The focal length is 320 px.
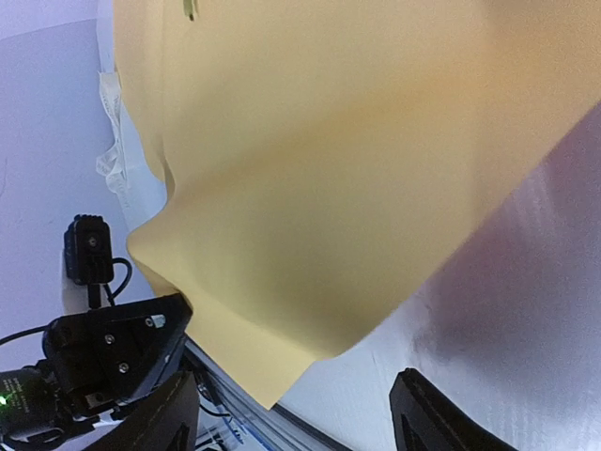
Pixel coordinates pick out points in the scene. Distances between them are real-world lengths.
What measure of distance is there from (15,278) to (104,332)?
1.755 feet

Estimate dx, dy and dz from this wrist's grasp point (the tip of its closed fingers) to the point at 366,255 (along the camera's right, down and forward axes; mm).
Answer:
(22, -41, 13)

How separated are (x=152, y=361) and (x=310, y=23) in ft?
0.62

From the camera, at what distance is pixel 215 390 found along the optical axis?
40.3 cm

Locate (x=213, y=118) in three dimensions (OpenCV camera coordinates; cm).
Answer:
(-4.5, -6.0, 17.2)

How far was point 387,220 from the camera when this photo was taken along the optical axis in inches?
3.76

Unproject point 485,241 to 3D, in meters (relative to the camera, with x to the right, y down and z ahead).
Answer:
(0.047, 0.004, 0.070)

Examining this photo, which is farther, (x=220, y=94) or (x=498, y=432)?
(x=220, y=94)

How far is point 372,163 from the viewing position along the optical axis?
9.4 centimetres

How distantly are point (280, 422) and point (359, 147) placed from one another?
233mm

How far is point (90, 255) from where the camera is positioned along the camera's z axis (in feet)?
0.71

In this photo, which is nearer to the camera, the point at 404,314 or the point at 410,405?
the point at 410,405

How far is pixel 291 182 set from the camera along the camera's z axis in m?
0.13

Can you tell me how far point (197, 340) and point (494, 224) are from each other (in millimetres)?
177

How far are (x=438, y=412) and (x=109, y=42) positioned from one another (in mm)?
636

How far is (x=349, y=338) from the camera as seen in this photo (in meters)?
0.13

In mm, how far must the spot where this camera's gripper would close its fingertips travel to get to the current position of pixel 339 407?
83

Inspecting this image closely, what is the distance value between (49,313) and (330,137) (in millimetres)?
677

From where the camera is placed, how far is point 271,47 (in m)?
0.11

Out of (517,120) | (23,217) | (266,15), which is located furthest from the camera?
(23,217)

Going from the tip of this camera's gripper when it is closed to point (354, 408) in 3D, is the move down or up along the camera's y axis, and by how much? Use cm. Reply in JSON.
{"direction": "down", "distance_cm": 4.1}

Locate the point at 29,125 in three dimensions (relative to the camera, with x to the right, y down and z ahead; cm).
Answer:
(-57.6, -21.9, 52.0)

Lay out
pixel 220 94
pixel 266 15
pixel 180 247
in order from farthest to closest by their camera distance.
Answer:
1. pixel 180 247
2. pixel 220 94
3. pixel 266 15

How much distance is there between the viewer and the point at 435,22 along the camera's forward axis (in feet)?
0.20

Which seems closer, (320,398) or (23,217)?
(320,398)

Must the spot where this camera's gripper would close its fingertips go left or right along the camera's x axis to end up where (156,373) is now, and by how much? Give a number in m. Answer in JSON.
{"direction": "left", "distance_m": 0.089}

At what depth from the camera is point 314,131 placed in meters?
0.11
